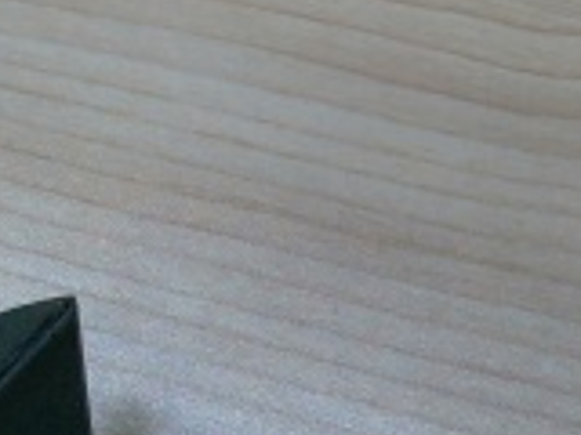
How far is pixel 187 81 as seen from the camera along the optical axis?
5.19 inches

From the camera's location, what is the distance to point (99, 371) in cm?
10.5

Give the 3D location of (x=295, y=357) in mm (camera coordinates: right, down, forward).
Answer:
(1, 19, 104)

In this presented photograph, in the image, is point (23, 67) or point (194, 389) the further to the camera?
point (23, 67)

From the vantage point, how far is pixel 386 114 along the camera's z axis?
0.126 m

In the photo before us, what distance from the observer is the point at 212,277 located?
112 millimetres

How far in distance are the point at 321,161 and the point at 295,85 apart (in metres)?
0.016

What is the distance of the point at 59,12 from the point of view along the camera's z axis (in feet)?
0.467

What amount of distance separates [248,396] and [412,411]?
0.021 meters

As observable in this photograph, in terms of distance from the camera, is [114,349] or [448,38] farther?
[448,38]

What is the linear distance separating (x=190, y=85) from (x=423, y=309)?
0.054 m

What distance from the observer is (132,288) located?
112 mm

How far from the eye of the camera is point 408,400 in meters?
0.100

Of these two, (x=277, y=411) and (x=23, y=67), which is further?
(x=23, y=67)

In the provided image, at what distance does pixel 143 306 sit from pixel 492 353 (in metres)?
0.048

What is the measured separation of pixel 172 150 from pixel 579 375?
68 millimetres

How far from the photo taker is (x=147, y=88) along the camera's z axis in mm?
132

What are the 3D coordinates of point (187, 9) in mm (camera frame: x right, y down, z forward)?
(-17, -36, 141)

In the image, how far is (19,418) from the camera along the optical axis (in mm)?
70

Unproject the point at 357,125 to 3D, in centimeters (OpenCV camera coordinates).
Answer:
(1.1, -1.4, 12.5)
